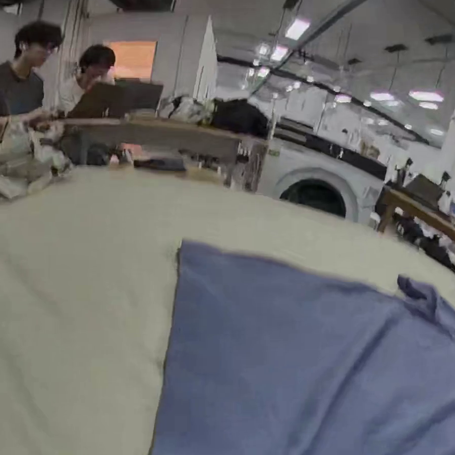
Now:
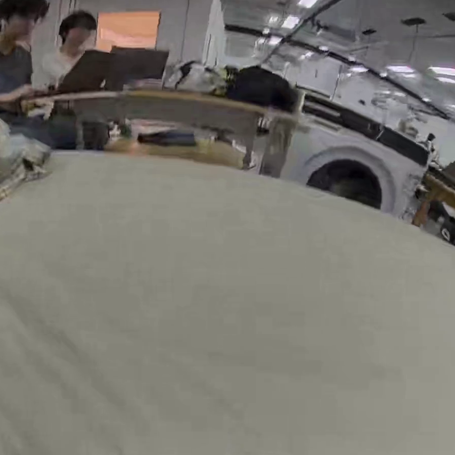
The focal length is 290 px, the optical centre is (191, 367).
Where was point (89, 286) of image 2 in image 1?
[108, 234]
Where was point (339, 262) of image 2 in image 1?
[283, 237]
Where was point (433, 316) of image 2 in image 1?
[363, 273]
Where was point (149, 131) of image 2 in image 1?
[144, 158]
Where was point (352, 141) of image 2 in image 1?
[317, 161]
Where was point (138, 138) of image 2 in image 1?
[134, 163]
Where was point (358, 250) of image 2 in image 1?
[302, 233]
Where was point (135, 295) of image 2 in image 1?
[137, 239]
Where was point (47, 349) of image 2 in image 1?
[83, 257]
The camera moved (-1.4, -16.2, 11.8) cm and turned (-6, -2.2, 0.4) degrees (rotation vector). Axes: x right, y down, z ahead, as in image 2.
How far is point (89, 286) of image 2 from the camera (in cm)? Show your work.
In image 1: (108, 234)
Lens distortion: too large to triangulate
Estimated depth ≈ 26.0 cm
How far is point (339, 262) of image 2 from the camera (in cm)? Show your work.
In image 1: (283, 237)
Lens distortion: too large to triangulate
Estimated depth ≈ 37.1 cm
